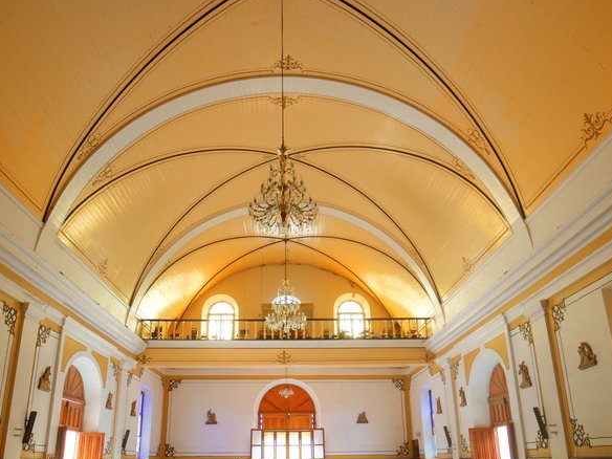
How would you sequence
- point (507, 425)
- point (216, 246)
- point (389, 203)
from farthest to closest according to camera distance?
point (216, 246) → point (389, 203) → point (507, 425)

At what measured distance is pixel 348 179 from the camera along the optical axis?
13.3 m

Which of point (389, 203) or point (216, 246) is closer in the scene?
point (389, 203)

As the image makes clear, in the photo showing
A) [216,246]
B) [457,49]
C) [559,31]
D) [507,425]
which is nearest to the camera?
[559,31]

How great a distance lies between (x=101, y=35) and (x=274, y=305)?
7.60 metres

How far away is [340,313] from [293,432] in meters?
4.50

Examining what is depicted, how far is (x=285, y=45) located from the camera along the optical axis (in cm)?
923

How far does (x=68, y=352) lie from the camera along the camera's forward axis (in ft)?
35.5

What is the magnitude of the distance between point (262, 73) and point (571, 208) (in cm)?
541

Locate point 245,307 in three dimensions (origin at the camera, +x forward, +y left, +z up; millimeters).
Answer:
(19768, 2181, -2805)

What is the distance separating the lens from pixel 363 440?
19428 mm

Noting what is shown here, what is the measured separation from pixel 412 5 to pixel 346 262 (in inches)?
464

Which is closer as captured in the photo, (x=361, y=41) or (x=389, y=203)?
(x=361, y=41)

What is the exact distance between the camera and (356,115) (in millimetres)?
10884

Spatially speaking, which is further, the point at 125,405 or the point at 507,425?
the point at 125,405

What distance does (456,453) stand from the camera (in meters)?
13.9

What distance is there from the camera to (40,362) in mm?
9580

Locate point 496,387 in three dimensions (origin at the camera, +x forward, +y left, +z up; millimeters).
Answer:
(12622, -4270, -3565)

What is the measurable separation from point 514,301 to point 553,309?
1332 mm

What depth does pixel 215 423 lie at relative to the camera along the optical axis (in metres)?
19.4

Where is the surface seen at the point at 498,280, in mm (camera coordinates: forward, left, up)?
(10876, -3695, -990)

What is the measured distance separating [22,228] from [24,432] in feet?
11.1

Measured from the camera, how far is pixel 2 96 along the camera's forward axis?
7385mm
